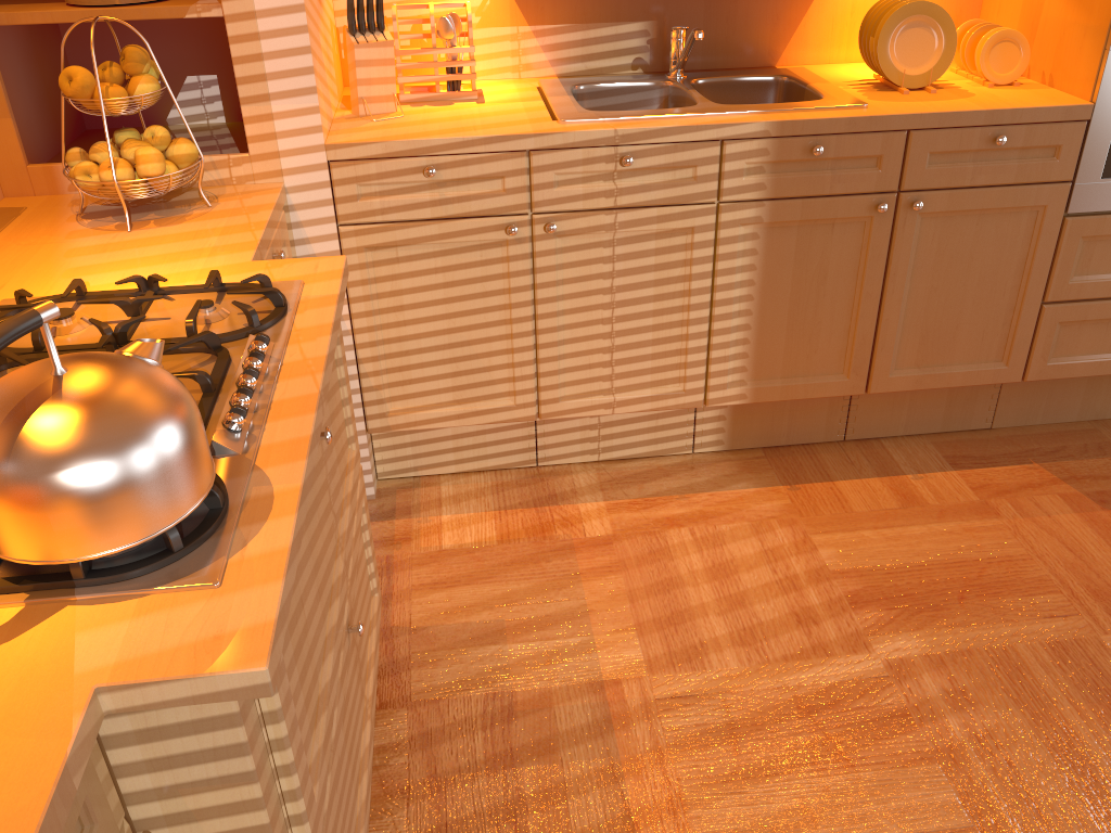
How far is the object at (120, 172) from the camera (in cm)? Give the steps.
Edge pixels: (98, 173), (134, 168)
True size ≈ 7.0 cm
Apparent size = √((134 − 98)² + (173 − 168)²) = 36 px
Focal length ≈ 960 px
Depth = focal length × true size / apparent size = 960 × 7.0 / 36 = 186.7 cm
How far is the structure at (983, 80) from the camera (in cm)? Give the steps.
Edge pixels: (953, 69), (1015, 82)
True size ≈ 16.6 cm
Apparent size = √((1015 − 953)² + (82 − 69)²) = 63 px
Depth = focal length × true size / apparent size = 960 × 16.6 / 63 = 253.0 cm
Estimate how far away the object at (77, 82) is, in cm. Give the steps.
Edge pixels: (58, 82), (96, 82)
True size ≈ 7.2 cm
Apparent size = 96 − 58 = 38 px
Depth = focal length × true size / apparent size = 960 × 7.2 / 38 = 181.9 cm
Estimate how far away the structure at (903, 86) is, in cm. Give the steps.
Edge pixels: (878, 74), (932, 93)
True size ≈ 15.1 cm
Apparent size = √((932 − 878)² + (93 − 74)²) = 57 px
Depth = focal length × true size / apparent size = 960 × 15.1 / 57 = 254.3 cm
